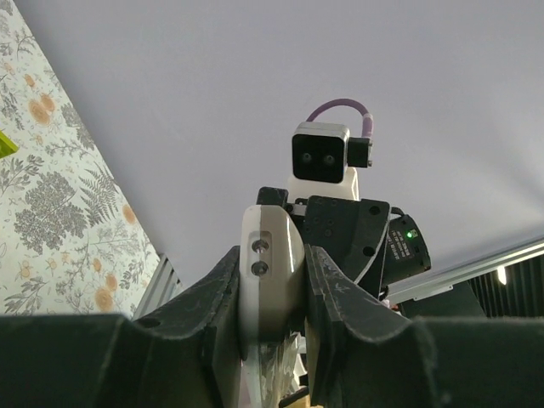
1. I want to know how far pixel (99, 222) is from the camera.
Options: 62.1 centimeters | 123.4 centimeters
62.1 centimeters
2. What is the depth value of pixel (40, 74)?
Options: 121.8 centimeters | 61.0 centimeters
61.0 centimeters
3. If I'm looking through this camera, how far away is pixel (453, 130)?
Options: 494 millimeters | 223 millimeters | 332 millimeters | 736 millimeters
736 millimeters
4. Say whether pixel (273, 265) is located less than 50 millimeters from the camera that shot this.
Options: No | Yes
No
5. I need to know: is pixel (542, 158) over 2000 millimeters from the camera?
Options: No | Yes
No
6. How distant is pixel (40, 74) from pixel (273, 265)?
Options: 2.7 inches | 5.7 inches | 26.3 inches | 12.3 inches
26.3 inches
